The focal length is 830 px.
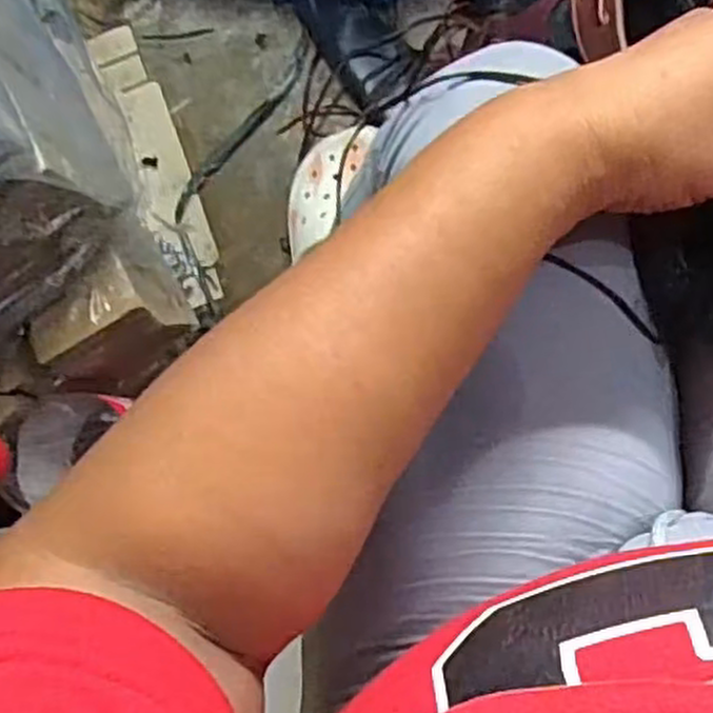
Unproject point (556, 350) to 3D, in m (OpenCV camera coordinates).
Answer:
(0.079, -0.002, 0.321)

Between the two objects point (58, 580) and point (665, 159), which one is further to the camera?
point (665, 159)

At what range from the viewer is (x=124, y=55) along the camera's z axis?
0.882 meters

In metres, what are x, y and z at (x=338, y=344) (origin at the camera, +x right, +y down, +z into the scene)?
(-0.004, -0.003, 0.238)

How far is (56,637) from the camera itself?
0.663ft

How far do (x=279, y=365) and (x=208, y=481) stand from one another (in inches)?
1.46

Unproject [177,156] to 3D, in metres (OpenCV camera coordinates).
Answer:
(-0.170, -0.193, 0.853)

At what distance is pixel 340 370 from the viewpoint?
23.6 centimetres

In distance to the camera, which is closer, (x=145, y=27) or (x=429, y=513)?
(x=429, y=513)

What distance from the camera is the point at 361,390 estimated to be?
9.30 inches

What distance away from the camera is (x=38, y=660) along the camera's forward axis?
195mm

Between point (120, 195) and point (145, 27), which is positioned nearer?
point (120, 195)

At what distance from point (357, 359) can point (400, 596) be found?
13.4 cm

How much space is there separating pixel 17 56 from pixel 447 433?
1.358 ft

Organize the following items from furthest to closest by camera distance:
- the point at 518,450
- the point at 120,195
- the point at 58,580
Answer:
the point at 120,195 → the point at 518,450 → the point at 58,580

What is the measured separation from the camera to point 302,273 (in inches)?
9.82

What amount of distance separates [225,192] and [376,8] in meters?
0.226

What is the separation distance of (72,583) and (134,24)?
0.775 m

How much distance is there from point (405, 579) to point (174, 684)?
14.1cm

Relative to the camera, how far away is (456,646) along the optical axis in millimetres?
243

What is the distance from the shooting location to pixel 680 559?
0.744ft

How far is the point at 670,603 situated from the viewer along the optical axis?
0.211 metres

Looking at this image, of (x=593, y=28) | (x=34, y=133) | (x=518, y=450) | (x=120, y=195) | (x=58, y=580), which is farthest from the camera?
(x=120, y=195)
